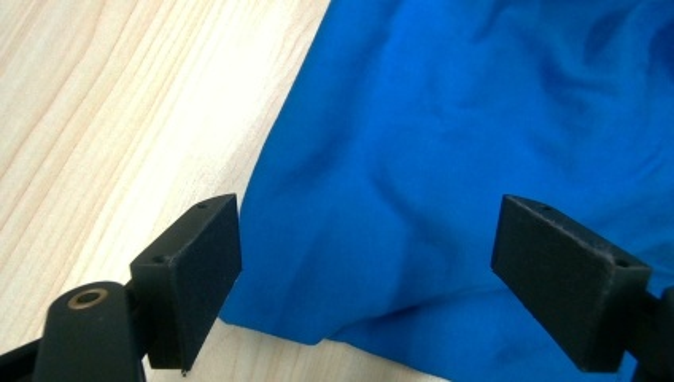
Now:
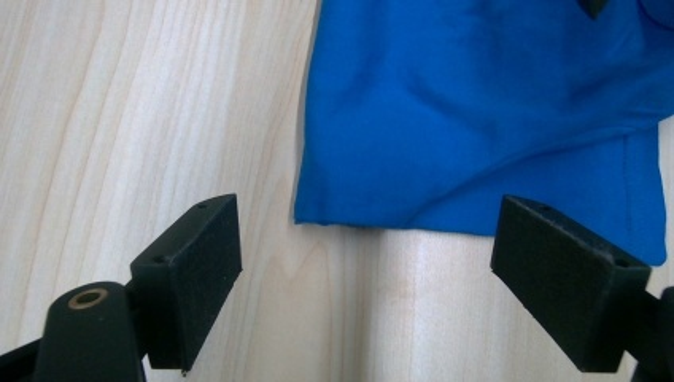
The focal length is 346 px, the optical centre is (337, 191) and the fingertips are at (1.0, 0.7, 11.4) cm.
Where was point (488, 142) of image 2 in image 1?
[443, 265]
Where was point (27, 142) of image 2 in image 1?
out of view
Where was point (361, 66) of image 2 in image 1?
[322, 145]
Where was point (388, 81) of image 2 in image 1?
[349, 168]
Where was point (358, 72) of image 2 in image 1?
[317, 151]
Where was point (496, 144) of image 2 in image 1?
[452, 269]
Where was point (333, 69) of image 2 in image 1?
[289, 143]
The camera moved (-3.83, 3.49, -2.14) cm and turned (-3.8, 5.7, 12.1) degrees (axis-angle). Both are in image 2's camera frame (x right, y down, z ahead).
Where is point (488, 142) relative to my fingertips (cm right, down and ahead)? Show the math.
Match in image 1: (443, 265)
Lens distortion: small
With the camera's turn undone = (443, 265) rotated by (3.8, -5.7, -12.1) degrees = (416, 220)
Disparity in y = 220 - 142 = 78 px
Pixels from centre = 220 - 191 = 29 px
Depth = (focal length * move down - pixels from centre * move ahead) / disparity = (346 * 3.49 - 29 * (-2.14)) / 78 = (1207.54 - (-62.06)) / 78 = 1269.6 / 78 = 16.3 cm
Right of the camera = (x - centre x) * depth / focal length = (488 - 337) * 16.3 / 346 = 7.1 cm
Down from the camera = (y - centre y) * depth / focal length = (142 - 191) * 16.3 / 346 = -2.3 cm
From the fingertips = (right, down, depth) - fingertips = (7.1, -2.3, 16.3) - (1.0, 0.7, 11.4) = (6.1, -3.0, 4.9) cm
Between the fingers? no
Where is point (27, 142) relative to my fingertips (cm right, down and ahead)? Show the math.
Match in image 1: out of view, so can't triangulate
Depth: about 17.1 cm
Right of the camera = (x - centre x) * depth / focal length = (27 - 337) * 17.1 / 346 = -15.3 cm
Down from the camera = (y - centre y) * depth / focal length = (142 - 191) * 17.1 / 346 = -2.4 cm
From the fingertips = (right, down, depth) - fingertips = (-15.3, -2.4, 17.1) - (1.0, 0.7, 11.4) = (-16.3, -3.1, 5.7) cm
Between the fingers? no
